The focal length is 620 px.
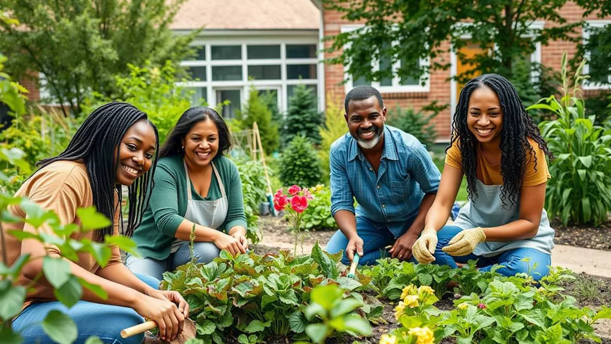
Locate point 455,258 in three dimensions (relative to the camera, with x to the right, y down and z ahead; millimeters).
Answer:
(922, 531, 3795)

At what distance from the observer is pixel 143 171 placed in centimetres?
248

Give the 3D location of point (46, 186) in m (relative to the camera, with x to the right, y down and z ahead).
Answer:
(-0.89, 0.05, 2.12)

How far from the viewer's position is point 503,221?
3462mm

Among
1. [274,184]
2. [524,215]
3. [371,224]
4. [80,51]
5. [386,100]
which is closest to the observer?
[524,215]

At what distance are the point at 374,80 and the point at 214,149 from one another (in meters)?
6.45

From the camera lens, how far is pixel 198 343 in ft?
5.88

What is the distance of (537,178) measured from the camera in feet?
10.5

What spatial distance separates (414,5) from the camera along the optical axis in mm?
9275

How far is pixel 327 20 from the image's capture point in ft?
48.0

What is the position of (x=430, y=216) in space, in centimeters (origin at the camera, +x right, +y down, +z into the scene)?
(68, 24, 336)

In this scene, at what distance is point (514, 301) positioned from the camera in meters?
2.40

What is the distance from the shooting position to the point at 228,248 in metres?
3.23

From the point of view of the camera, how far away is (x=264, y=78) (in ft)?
54.2

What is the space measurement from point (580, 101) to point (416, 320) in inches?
189

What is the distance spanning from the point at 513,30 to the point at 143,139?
8263 mm

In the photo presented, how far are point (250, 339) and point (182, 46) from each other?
11363mm

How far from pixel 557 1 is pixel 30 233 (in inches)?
377

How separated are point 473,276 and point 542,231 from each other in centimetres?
68

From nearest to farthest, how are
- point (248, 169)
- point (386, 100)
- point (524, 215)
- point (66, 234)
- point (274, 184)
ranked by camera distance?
1. point (66, 234)
2. point (524, 215)
3. point (248, 169)
4. point (274, 184)
5. point (386, 100)

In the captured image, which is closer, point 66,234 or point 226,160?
point 66,234

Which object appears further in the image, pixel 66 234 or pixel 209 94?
pixel 209 94
